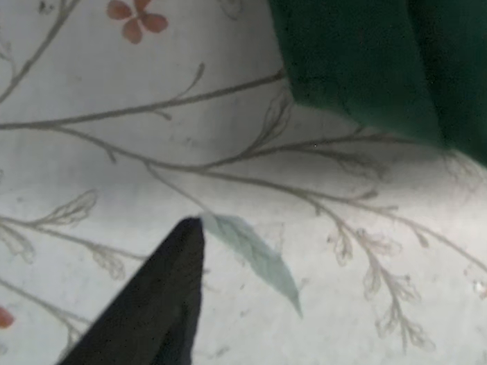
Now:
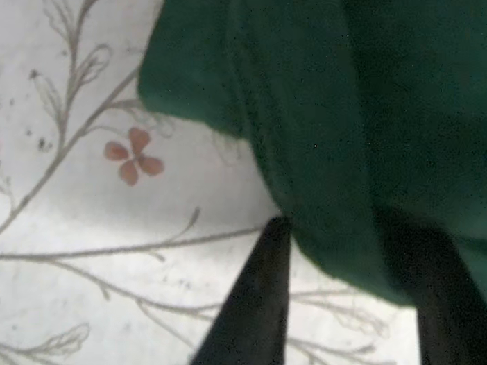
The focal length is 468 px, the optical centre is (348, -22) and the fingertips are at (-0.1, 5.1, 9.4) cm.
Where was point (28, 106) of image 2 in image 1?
out of view
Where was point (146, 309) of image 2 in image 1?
[154, 170]
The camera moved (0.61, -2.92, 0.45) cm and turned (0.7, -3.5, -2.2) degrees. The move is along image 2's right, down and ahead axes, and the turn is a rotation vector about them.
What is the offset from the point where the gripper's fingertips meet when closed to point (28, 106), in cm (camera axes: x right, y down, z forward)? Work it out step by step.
Match in image 1: out of view, so can't triangulate
Depth: about 10.1 cm
Right of the camera: about -6.9 cm
Down from the camera: about 2.6 cm
Offset = (right, down, depth) - fingertips = (-6.9, 2.6, 10.1) - (-0.1, 5.1, 9.4) = (-6.8, -2.5, 0.7) cm
Would the fingertips close on that exact spot? no
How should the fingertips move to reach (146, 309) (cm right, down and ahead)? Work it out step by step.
Match in image 1: (154, 170)
Lens distortion: small
Corrected for the turn = (154, 170) rotated by (-0.7, 3.5, 2.2) degrees = (179, 165)
Shift in y = 165 - 309 = -144 px
Pixels from centre = 165 - (-22) = 187 px
Depth = (focal length * move down - pixels from centre * move ahead) / shift = (468 * (-2.92) - 187 * 0.45) / (-144) = (-1366.56 - 84.15) / (-144) = -1450.71 / (-144) = 10.1 cm
Right of the camera: about -4.4 cm
Down from the camera: about 6.7 cm
Offset = (right, down, depth) - fingertips = (-4.4, 6.7, 10.1) - (-0.1, 5.1, 9.4) = (-4.3, 1.6, 0.7) cm
Would the fingertips close on that exact spot? maybe
